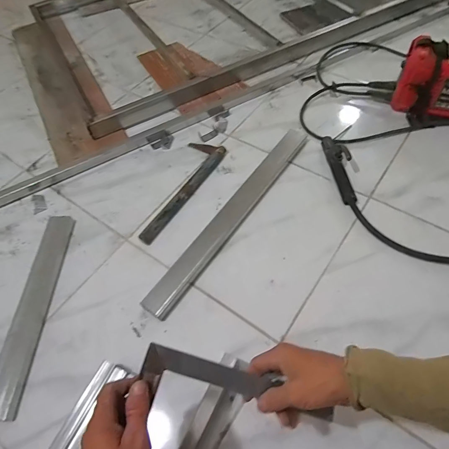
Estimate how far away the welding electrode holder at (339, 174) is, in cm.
77.1
